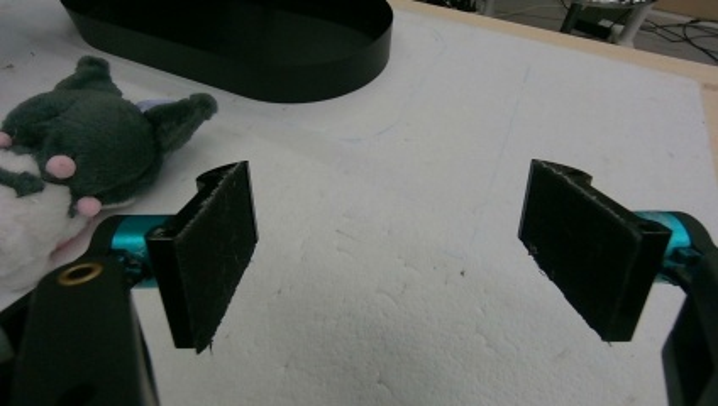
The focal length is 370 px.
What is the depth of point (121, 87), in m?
0.270
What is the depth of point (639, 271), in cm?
7.2
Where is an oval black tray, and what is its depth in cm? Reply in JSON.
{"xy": [283, 51], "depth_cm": 30.3}
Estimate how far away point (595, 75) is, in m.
0.289
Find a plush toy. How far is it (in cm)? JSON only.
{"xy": [85, 142], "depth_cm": 16.3}
